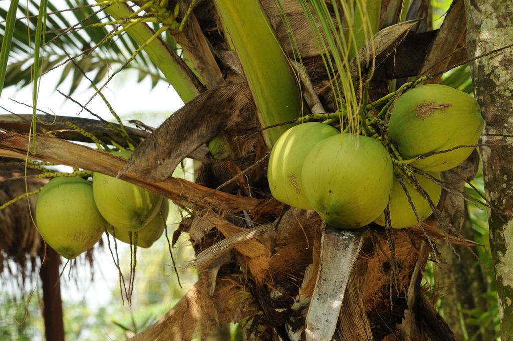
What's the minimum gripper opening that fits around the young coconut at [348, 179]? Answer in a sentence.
That'd be about 0.6 feet.
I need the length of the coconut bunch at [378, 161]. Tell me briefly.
Around 1.6 feet long.
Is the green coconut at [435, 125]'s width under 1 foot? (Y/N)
Y
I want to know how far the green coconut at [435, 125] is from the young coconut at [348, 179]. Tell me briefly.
About 0.8 feet.
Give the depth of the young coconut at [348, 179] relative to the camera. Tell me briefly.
5.3 feet.
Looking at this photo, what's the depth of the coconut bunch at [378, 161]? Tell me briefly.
5.3 feet from the camera.
